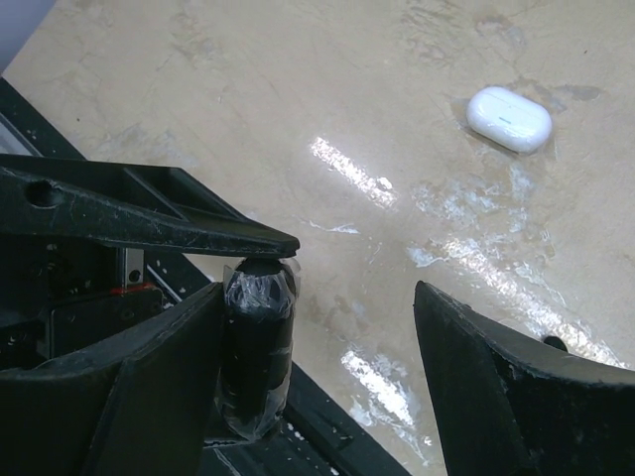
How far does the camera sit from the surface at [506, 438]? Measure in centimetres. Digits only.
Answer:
7.5
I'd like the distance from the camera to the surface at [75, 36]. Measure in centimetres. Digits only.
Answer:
46.6
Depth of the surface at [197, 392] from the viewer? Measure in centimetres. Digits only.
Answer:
11.1
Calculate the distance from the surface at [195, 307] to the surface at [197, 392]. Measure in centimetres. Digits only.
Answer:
2.4
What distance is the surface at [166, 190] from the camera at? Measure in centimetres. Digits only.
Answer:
17.0
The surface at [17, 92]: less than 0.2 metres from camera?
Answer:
No.
